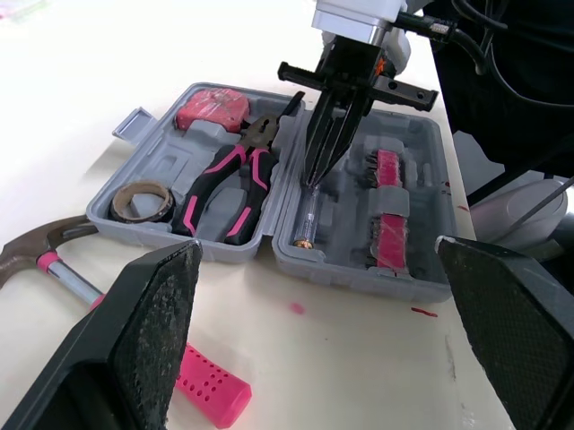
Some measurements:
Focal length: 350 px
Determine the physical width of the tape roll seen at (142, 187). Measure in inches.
Approx. 1.7 in.
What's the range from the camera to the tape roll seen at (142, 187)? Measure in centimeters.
Approx. 24.9 cm.
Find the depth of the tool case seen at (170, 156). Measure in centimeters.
Approx. 29.0 cm.
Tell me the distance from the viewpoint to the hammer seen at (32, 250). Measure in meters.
Approx. 0.216 m.
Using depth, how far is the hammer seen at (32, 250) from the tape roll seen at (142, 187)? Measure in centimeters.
Approx. 7.7 cm.
